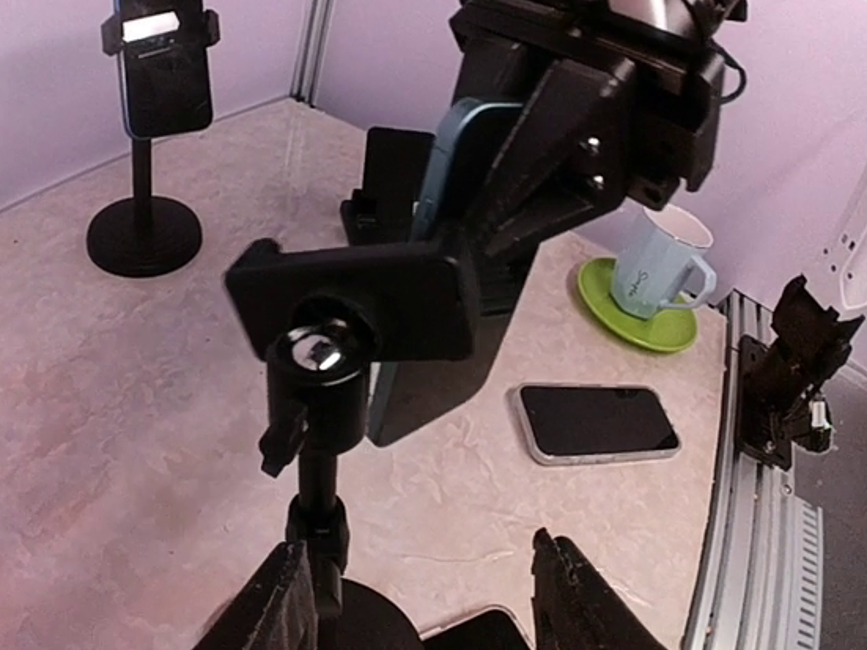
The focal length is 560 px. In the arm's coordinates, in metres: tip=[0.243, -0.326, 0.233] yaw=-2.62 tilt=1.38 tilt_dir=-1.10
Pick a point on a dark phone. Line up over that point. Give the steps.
Dark phone: at (490, 641)
Going straight down, the gripper lands: below the picture
Error right in the picture ≈ 0.093 m
Error up in the picture ≈ 0.050 m
Picture right, in the arm's axes = (cos(yaw), sin(yaw)) = (cos(-2.62), sin(-2.62)) = (-0.867, -0.498)
Picture up, in the arm's axes = (-sin(yaw), cos(yaw)) = (0.498, -0.867)
Move = error right × picture right + error up × picture up = 0.093 × (-0.867, -0.498) + 0.050 × (0.498, -0.867) = (-0.056, -0.090) m
New position = tip + move = (0.243, -0.326) + (-0.056, -0.090) = (0.187, -0.416) m
Distance to move = √((-0.056)² + (-0.090)²) = 0.106 m
Lined up before moving (within 0.02 m)? 0.106 ≥ 0.02, so no
